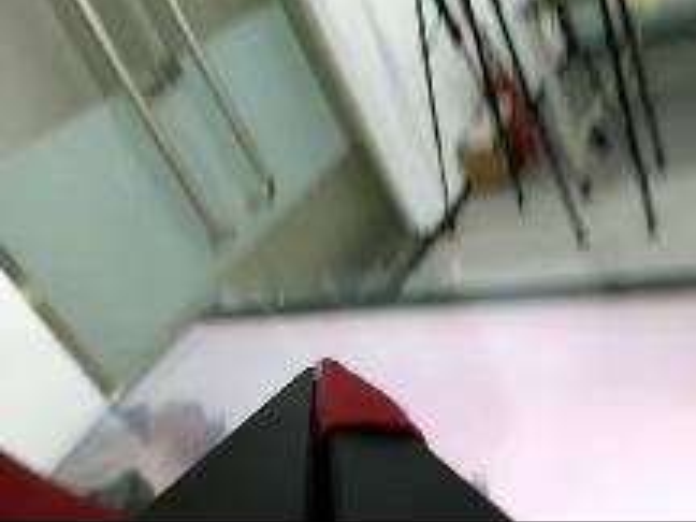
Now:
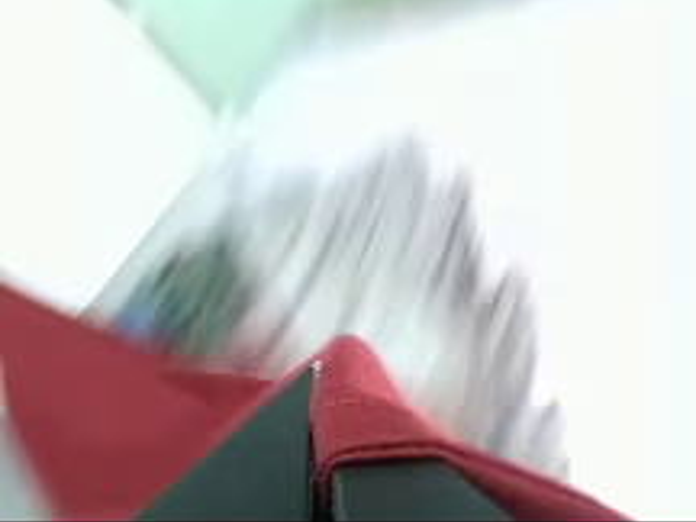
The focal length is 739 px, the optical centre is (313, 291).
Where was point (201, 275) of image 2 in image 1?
[118, 497]
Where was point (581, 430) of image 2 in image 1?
out of view
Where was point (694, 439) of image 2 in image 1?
out of view
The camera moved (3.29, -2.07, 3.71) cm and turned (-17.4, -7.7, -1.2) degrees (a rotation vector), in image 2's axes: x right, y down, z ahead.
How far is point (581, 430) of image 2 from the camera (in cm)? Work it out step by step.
In image 1: out of view, so can't triangulate
Estimated depth ≈ 68.2 cm
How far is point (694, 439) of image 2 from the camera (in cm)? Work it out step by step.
In image 1: out of view, so can't triangulate
Estimated depth ≈ 63.2 cm
